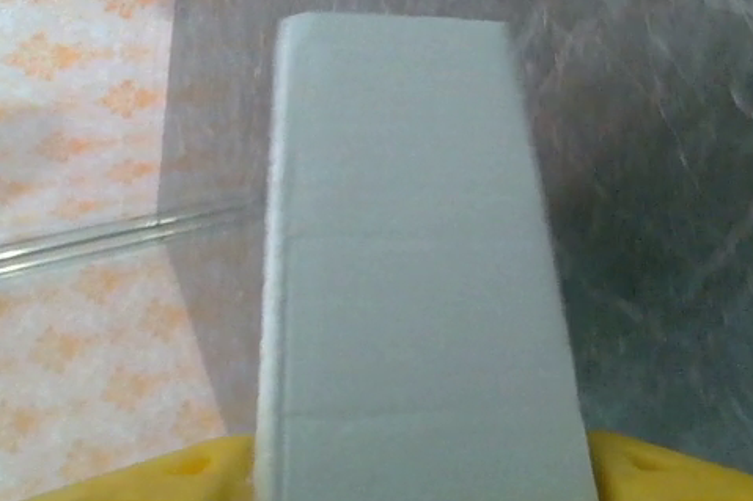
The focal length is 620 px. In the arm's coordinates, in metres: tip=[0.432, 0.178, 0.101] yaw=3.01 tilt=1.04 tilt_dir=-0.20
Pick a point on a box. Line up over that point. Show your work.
Box: pixel (409, 330)
Where the gripper would land: (744, 317)
Error right in the picture ≈ 0.003 m
Error up in the picture ≈ 0.026 m (as if seen from straight overhead; perspective puts the point's pixel below the landing spot)
Picture right, in the arm's axes = (cos(yaw), sin(yaw)) = (cos(3.01), sin(3.01)) = (-0.991, 0.131)
Picture up, in the arm's axes = (-sin(yaw), cos(yaw)) = (-0.131, -0.991)
Move = error right · picture right + error up · picture up = 0.003 · (-0.991, 0.131) + 0.026 · (-0.131, -0.991) = (-0.006, -0.025) m
Goal = tip + move = (0.432, 0.178) + (-0.006, -0.025) = (0.426, 0.153) m
Distance to move = √((-0.006)² + (-0.025)²) = 0.026 m
Already lined up (within 0.02 m)? 0.026 ≥ 0.02, so no
